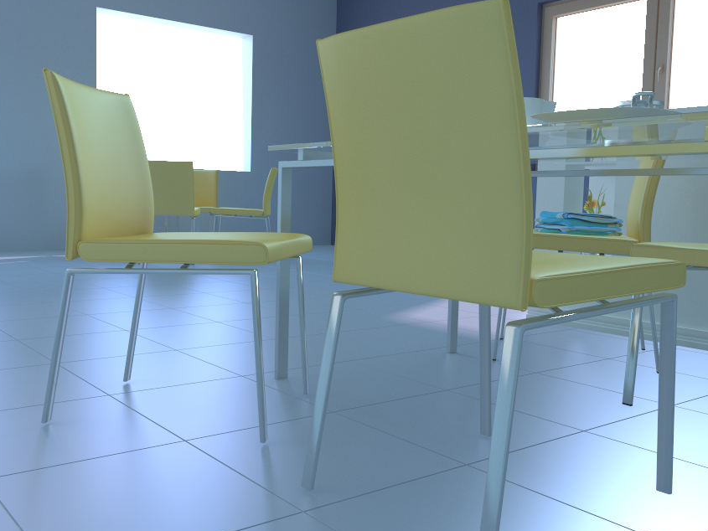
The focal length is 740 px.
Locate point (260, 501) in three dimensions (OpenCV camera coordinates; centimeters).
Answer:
(-14, 36, 113)

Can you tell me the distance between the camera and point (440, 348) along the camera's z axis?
7.75ft

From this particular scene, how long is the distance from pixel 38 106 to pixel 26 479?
521 centimetres

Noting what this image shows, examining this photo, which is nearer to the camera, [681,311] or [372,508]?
[372,508]

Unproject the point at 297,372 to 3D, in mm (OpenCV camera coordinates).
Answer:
(-152, 285, 1984)

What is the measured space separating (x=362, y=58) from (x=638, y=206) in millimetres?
1513

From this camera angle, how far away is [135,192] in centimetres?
168

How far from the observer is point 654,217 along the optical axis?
260 centimetres

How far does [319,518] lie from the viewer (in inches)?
42.4

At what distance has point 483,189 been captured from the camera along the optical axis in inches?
36.8

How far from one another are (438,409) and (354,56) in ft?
2.96

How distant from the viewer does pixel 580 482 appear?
4.12 feet

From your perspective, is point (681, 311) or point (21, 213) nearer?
point (681, 311)

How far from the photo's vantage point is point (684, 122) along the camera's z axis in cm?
103

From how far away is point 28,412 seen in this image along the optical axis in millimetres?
1545

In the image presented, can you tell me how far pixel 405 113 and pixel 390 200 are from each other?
0.41ft

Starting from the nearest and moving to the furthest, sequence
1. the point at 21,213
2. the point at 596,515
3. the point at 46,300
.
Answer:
the point at 596,515
the point at 46,300
the point at 21,213

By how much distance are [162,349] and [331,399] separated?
2.38 feet

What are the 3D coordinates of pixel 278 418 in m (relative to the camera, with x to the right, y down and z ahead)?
(-0.16, 0.32, 1.56)

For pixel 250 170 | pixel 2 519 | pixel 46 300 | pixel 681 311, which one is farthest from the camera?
pixel 250 170

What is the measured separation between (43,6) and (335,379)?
5.04m

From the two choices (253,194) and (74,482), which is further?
(253,194)

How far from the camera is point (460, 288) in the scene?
964 mm
